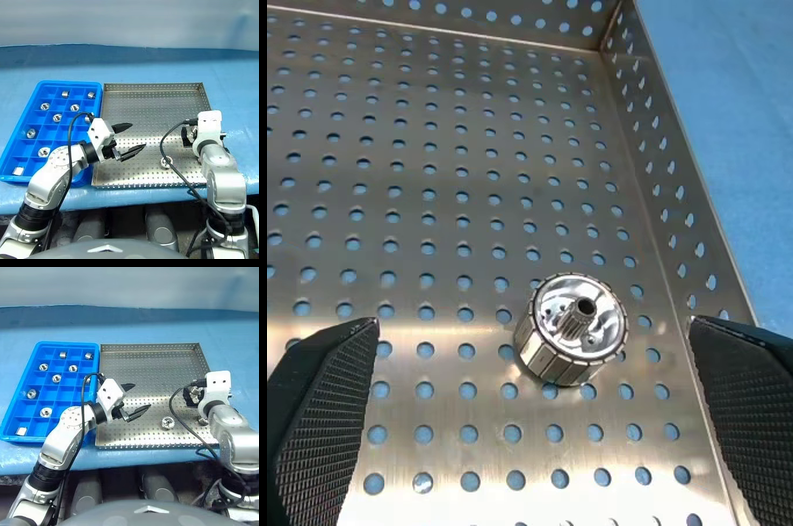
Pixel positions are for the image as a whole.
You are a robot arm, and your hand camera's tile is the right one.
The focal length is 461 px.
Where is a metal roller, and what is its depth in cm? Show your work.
Position in the image: (571, 329)
Edges: (526, 371), (609, 288)
Size in pixels = sqrt((609 - 526)^2 + (371 - 288)^2) = 117 px
True size ≈ 5.0 cm
Depth = focal length * true size / size in pixels = 461 * 5.0 / 117 = 19.7 cm
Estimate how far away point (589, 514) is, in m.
0.174
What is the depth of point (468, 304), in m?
0.211
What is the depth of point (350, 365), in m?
0.087
